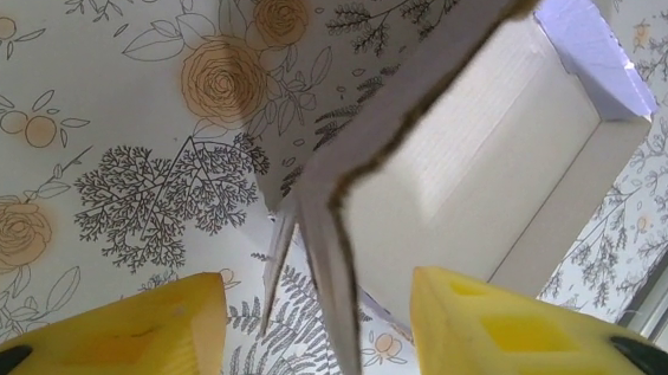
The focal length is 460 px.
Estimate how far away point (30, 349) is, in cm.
6.4
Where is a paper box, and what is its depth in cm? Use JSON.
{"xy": [488, 192], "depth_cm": 27.3}
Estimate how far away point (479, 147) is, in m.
0.269
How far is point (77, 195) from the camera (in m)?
0.192
